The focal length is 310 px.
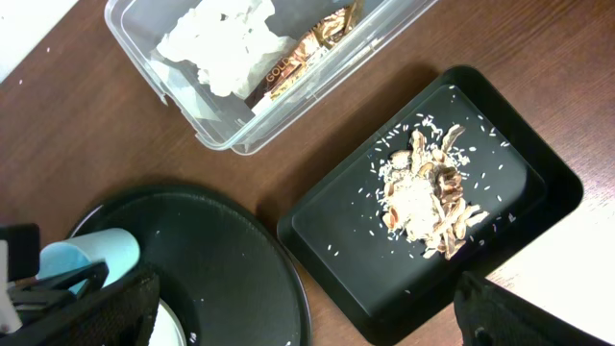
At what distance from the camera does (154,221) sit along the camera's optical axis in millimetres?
409

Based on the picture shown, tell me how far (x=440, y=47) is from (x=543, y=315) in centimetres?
35.0

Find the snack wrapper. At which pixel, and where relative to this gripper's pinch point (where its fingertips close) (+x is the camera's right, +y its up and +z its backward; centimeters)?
(303, 52), offset (-0.1, 16.4, -24.1)

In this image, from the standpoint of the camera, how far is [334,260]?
1.235 feet

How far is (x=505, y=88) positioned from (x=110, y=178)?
0.50 metres

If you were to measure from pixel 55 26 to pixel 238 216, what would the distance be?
0.37 metres

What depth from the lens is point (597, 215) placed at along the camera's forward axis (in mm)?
334

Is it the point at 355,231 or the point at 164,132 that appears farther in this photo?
the point at 164,132

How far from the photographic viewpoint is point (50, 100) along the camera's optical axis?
0.43 metres

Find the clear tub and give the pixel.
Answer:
(159, 81)

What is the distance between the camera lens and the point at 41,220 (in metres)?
0.44

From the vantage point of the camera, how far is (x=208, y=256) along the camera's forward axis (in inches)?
15.73

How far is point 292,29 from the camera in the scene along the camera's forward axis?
0.36 metres

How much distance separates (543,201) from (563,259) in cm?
6.9

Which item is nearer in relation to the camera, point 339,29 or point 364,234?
point 339,29

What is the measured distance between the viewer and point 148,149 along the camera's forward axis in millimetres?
411

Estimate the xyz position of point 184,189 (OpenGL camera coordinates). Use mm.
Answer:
(-152, -23, -395)

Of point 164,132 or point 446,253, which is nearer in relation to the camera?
point 446,253

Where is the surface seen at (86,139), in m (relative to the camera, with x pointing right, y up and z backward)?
(-0.300, 0.044, -0.425)
